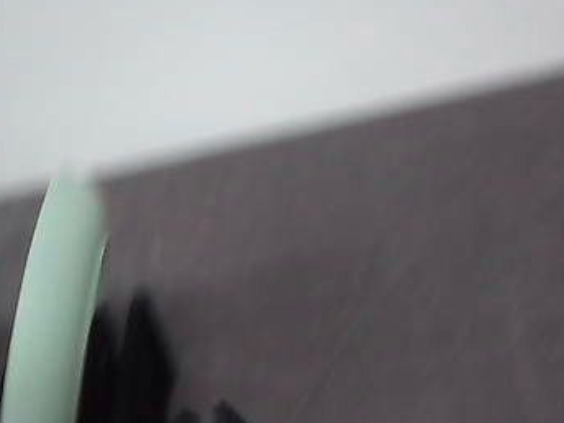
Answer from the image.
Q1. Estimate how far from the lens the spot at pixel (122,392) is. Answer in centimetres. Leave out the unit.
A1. 39.4

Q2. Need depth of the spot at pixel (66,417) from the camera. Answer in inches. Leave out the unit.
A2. 13.4

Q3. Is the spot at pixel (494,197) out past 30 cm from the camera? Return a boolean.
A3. true

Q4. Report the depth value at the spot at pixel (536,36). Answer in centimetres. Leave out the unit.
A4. 78.9

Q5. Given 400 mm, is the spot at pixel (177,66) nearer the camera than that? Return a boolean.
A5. false

